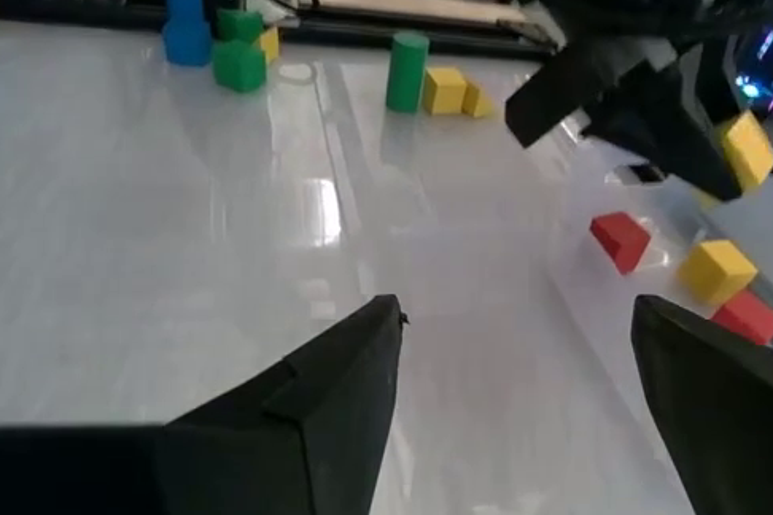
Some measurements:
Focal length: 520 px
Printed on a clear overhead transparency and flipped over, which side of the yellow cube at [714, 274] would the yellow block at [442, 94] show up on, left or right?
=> right
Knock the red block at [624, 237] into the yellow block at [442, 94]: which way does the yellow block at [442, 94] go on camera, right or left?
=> left
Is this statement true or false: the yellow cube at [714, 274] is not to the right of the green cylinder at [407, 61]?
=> false
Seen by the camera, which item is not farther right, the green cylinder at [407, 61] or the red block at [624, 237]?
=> the green cylinder
